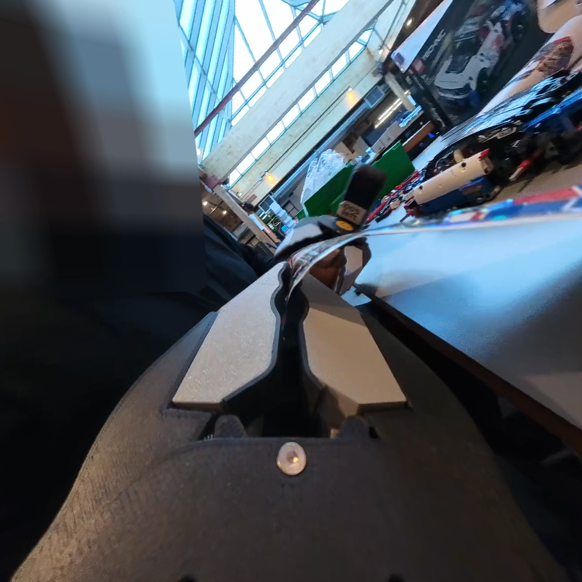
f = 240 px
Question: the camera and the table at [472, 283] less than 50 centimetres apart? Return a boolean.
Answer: true

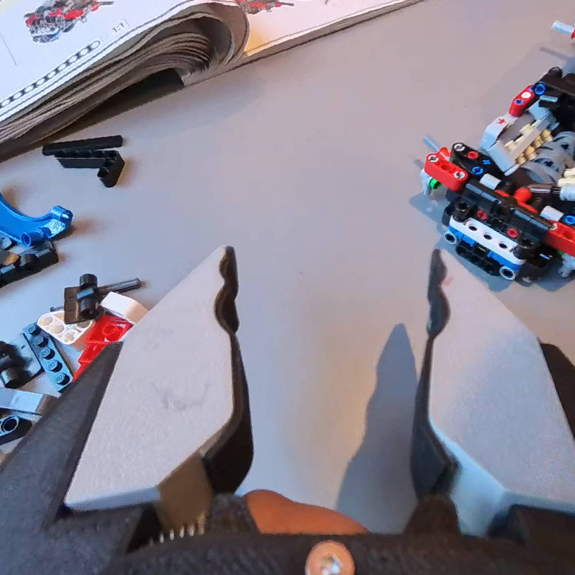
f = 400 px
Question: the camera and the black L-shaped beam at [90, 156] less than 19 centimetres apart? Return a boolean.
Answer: false

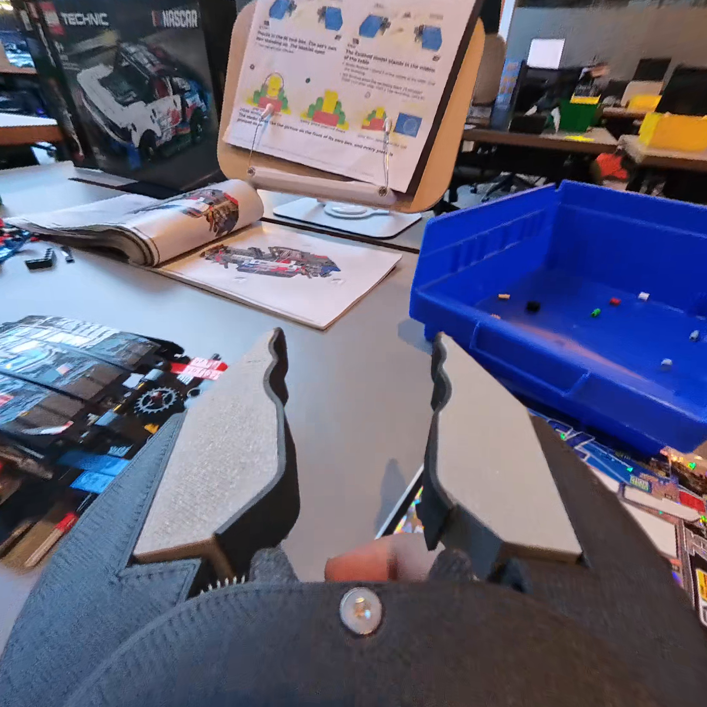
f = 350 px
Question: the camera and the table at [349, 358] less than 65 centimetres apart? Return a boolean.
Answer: true

